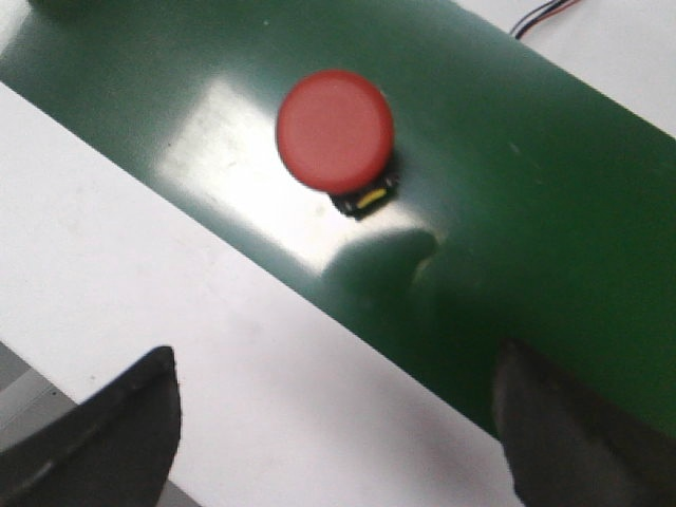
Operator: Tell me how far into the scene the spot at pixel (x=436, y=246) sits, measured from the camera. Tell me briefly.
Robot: About 23.1cm.
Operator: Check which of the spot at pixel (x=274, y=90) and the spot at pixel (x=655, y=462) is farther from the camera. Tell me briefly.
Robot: The spot at pixel (x=274, y=90) is the farther one.
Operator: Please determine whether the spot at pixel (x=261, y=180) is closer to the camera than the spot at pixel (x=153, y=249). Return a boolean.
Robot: true
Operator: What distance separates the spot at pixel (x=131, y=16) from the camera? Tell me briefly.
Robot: Somewhere near 24.9cm.
